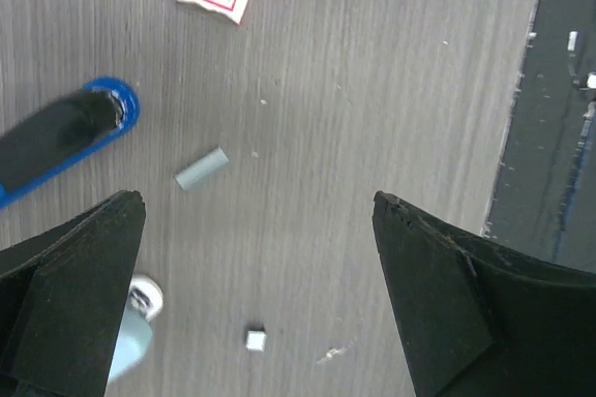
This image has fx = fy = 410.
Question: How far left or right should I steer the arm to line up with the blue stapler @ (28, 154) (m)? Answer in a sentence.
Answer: To line the gripper up with the blue stapler @ (28, 154), it needs to move 0.112 meters left.

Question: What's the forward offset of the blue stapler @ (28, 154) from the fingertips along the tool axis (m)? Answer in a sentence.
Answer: Along the tool axis, the blue stapler @ (28, 154) sits beyond the tool tip by 0.044 meters.

